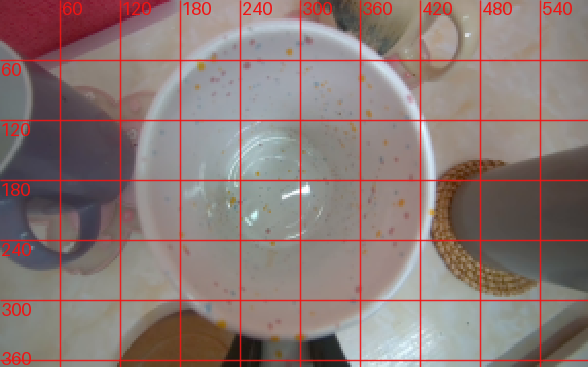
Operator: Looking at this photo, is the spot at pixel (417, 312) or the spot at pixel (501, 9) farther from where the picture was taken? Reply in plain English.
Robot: Of the two, the spot at pixel (417, 312) and the spot at pixel (501, 9), the farther is the spot at pixel (501, 9).
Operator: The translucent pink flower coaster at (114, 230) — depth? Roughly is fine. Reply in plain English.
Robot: In this image, the depth of the translucent pink flower coaster at (114, 230) is roughly 17 cm.
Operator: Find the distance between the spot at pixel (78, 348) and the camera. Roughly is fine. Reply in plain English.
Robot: Looking through the camera, the spot at pixel (78, 348) is about 16 cm away.
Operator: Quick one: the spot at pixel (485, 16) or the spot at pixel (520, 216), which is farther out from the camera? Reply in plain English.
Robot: When the spot at pixel (520, 216) and the spot at pixel (485, 16) are compared by camera distance, the farther is the spot at pixel (485, 16).
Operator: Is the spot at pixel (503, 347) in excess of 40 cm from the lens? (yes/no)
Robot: No
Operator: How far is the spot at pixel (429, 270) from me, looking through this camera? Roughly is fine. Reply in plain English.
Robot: From the lens, the spot at pixel (429, 270) is about 19 cm away.
